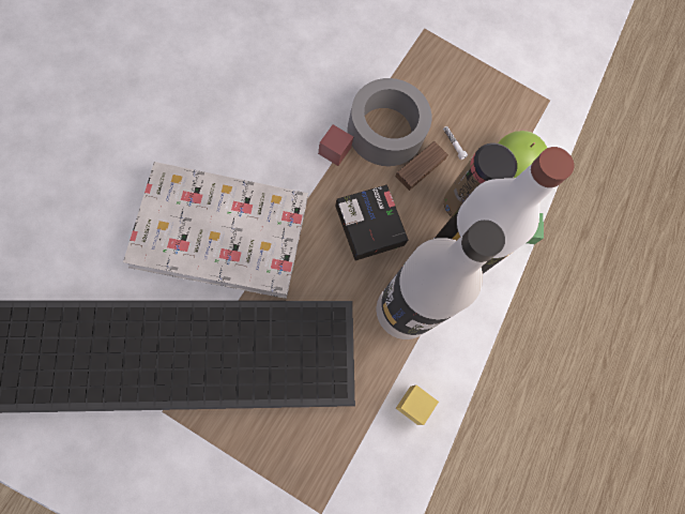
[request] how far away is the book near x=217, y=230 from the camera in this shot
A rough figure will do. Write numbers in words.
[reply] Sixty-nine centimetres
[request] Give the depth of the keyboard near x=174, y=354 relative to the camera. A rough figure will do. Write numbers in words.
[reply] Sixty-five centimetres
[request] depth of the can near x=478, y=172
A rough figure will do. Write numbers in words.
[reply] Sixty-three centimetres
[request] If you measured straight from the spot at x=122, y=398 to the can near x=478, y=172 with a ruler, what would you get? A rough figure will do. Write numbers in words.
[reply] Forty-nine centimetres
